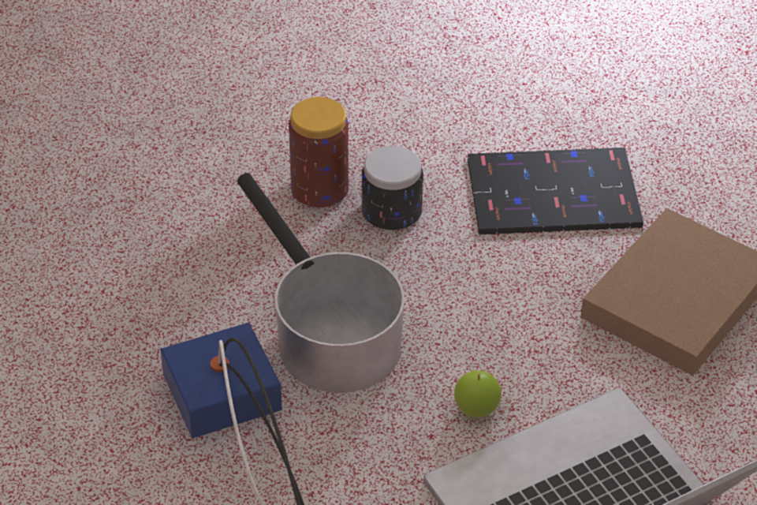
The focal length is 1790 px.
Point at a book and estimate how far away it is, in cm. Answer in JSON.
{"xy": [553, 191], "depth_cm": 262.7}
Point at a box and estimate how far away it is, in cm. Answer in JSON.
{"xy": [676, 291], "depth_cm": 244.5}
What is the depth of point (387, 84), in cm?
281.5
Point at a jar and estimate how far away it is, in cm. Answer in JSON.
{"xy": [392, 188], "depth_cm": 252.1}
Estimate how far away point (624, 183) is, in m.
2.64
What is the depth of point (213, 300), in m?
2.48
